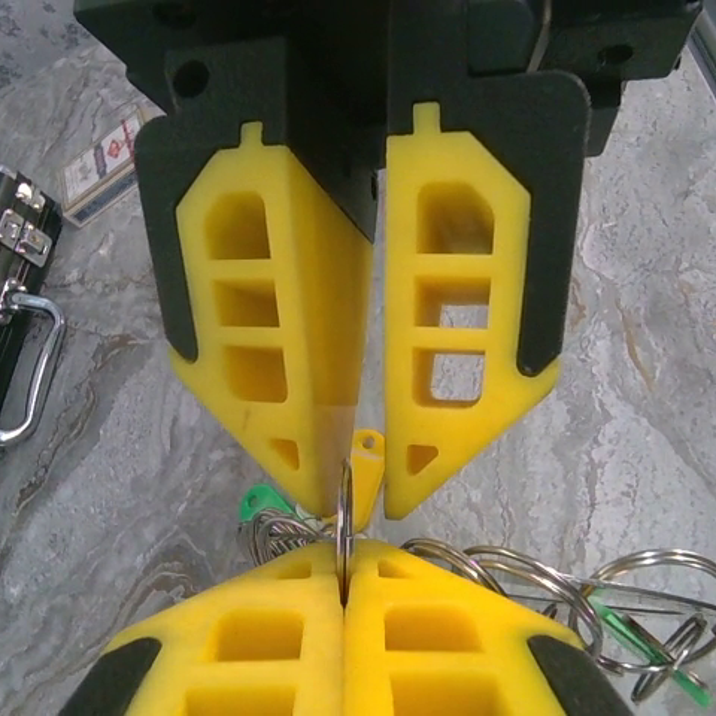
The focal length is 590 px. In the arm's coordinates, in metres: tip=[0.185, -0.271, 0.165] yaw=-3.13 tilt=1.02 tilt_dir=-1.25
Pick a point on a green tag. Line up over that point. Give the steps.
Green tag: at (619, 627)
Where the gripper would land: (527, 635)
Offset right in the picture ≈ 0.032 m
Offset up in the picture ≈ 0.001 m
Picture right, in the arm's axes = (cos(yaw), sin(yaw)) = (cos(-3.13), sin(-3.13)) = (-1.000, -0.012)
Picture up, in the arm's axes = (-sin(yaw), cos(yaw)) = (0.012, -1.000)
Move = offset right × picture right + offset up × picture up = 0.032 × (-1.000, -0.012) + 0.001 × (0.012, -1.000) = (-0.032, -0.001) m
Goal = tip + move = (0.185, -0.271) + (-0.032, -0.001) = (0.153, -0.272) m
Distance to move = √((-0.032)² + (-0.001)²) = 0.032 m
Already lined up (within 0.02 m)? 0.032 ≥ 0.02, so no
